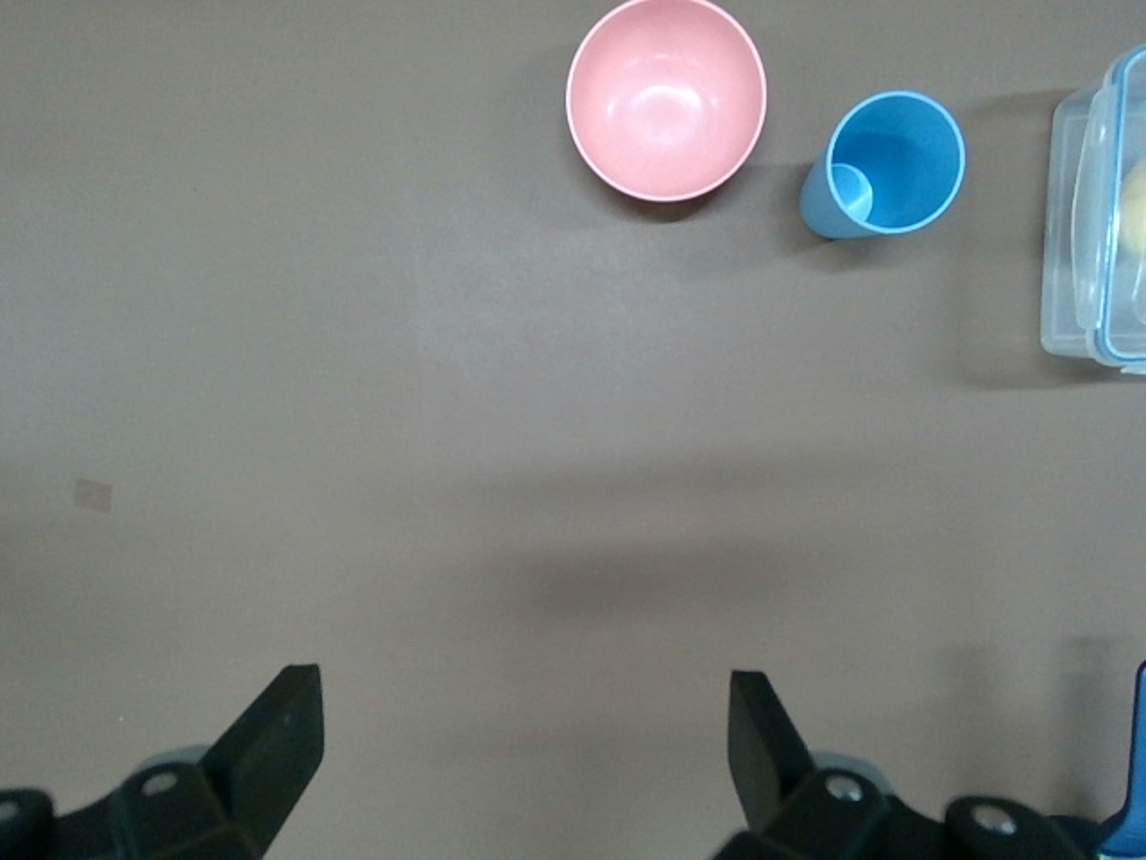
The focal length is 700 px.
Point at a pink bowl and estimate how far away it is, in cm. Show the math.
Location: (667, 94)
Endpoints: (566, 101), (765, 101)
Span in the image = 765 - 566 = 199 px
Real span: about 13.5 cm
Depth = focal length * real span / span in the image = 700 * 13.5 / 199 = 47.5 cm
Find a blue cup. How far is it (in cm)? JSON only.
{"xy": [885, 178], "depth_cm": 49.5}
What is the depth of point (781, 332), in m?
0.54
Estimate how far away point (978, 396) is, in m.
0.54
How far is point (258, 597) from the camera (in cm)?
57.0
